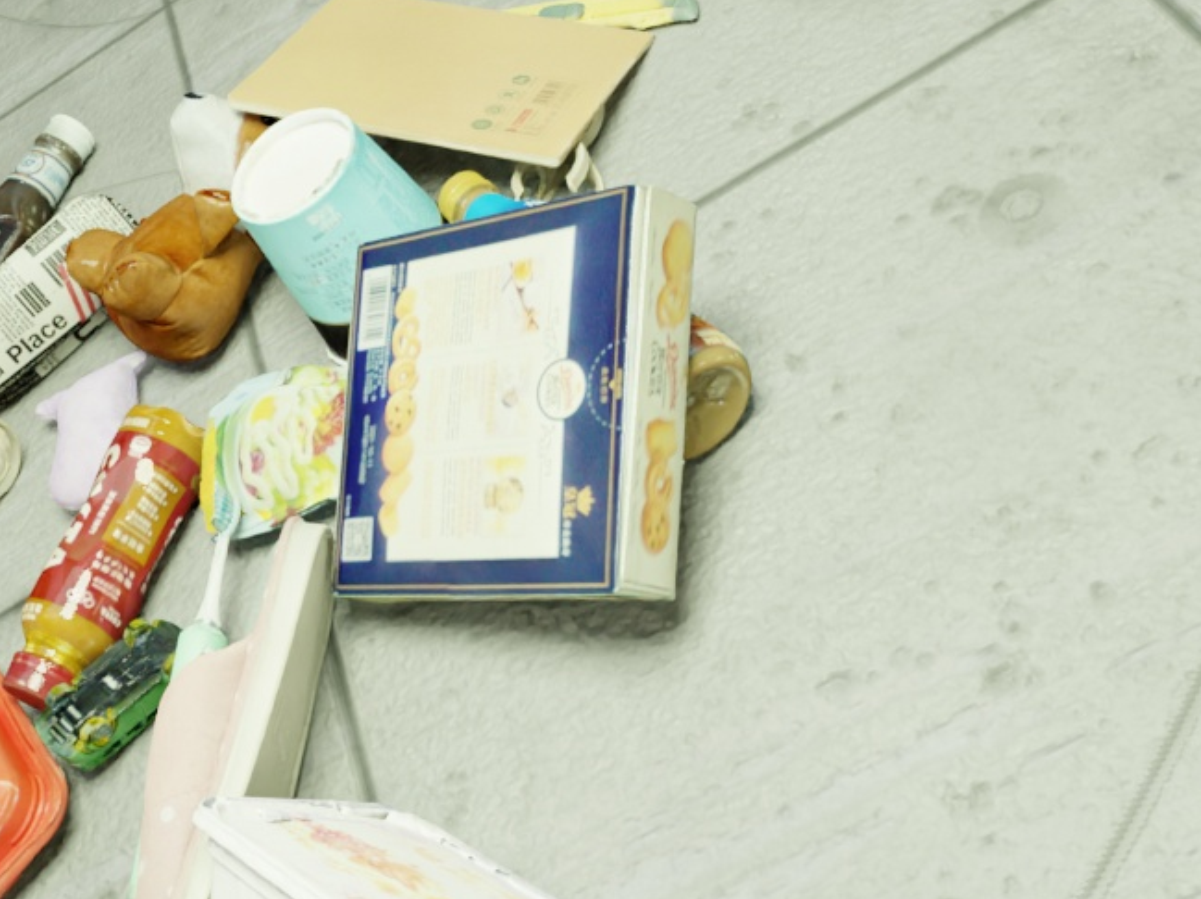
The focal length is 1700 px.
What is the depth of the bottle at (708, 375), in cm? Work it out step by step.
Endpoints: (466, 169), (734, 434)
Actual size ≈ 18.9 cm
Apparent size = √((734 − 466)² + (434 − 169)²) = 377 px
Depth = focal length × actual size ÷ apparent size = 1700 × 18.9 ÷ 377 = 85.2 cm
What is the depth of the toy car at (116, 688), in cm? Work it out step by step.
Endpoints: (54, 753), (181, 630)
Actual size ≈ 9.3 cm
Apparent size = √((181 − 54)² + (753 − 630)²) = 177 px
Depth = focal length × actual size ÷ apparent size = 1700 × 9.3 ÷ 177 = 89.3 cm
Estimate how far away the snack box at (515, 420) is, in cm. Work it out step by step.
Endpoints: (523, 208), (521, 599)
Actual size ≈ 18.1 cm
Apparent size = √((523 − 521)² + (599 − 208)²) = 391 px
Depth = focal length × actual size ÷ apparent size = 1700 × 18.1 ÷ 391 = 78.7 cm
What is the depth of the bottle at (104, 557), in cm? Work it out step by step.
Endpoints: (183, 416), (27, 706)
Actual size ≈ 18.1 cm
Apparent size = √((183 − 27)² + (706 − 416)²) = 329 px
Depth = focal length × actual size ÷ apparent size = 1700 × 18.1 ÷ 329 = 93.5 cm
